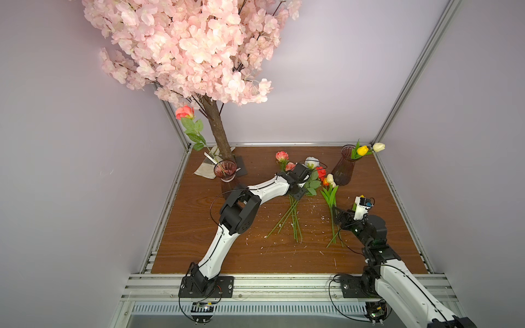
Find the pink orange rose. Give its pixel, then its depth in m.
(193, 128), 0.787 m
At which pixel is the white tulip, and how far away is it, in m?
(378, 147), 0.822 m
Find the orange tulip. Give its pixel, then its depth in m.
(325, 181), 1.017 m
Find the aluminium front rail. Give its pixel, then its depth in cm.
(311, 287), 76.0 cm
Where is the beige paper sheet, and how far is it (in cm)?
(204, 169), 112.8 cm
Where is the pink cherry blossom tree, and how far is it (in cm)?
(208, 69), 52.5 cm
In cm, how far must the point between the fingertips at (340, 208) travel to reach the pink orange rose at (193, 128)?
69.9
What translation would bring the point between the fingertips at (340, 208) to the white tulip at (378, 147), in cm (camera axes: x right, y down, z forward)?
14.5, -26.2, -3.6
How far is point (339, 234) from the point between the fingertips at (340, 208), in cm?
11.8
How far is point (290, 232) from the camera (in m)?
0.885
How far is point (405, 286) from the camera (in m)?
0.514
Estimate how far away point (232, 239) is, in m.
0.618
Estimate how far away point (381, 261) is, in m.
0.595
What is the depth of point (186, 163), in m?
1.173
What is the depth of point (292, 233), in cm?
88.1
